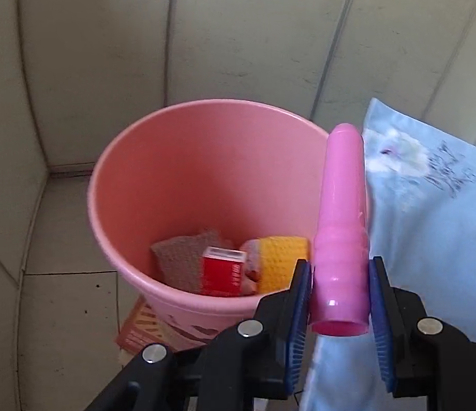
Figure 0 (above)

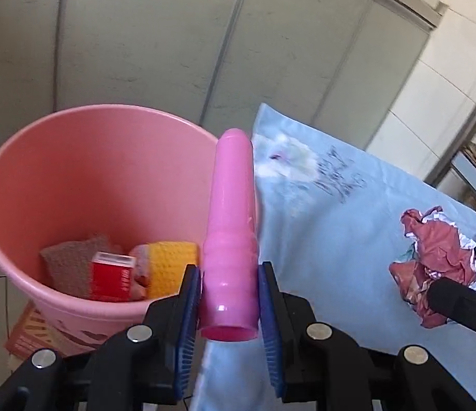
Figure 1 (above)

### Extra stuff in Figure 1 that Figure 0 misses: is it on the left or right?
Right

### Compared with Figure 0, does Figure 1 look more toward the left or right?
Right

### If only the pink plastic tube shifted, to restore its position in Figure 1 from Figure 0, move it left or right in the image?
Left

